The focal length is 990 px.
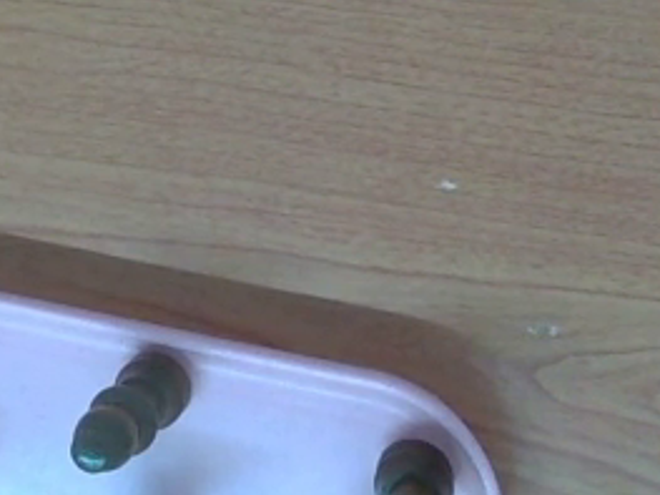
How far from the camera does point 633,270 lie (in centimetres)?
21.3

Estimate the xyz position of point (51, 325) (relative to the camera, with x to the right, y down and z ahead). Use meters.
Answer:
(-0.065, 0.018, 0.231)

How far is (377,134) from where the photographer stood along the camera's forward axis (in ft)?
0.710

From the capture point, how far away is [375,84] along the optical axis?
0.705 feet

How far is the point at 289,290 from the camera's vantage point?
0.739 ft

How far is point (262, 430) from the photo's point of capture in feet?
0.751

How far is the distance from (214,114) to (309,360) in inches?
2.32

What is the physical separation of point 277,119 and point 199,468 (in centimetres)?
8.3

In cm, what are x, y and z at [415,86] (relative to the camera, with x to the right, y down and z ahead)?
(1.9, -3.5, 21.4)

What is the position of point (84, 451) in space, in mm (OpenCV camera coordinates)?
(-48, 39, 193)

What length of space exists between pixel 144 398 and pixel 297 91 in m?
0.074

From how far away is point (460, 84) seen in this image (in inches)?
8.35

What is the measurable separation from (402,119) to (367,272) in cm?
3.5

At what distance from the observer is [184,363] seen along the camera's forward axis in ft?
0.749

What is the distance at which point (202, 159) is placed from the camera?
0.733ft

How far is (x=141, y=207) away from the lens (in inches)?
8.95

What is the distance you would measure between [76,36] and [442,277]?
3.92 inches

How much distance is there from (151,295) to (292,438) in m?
0.046
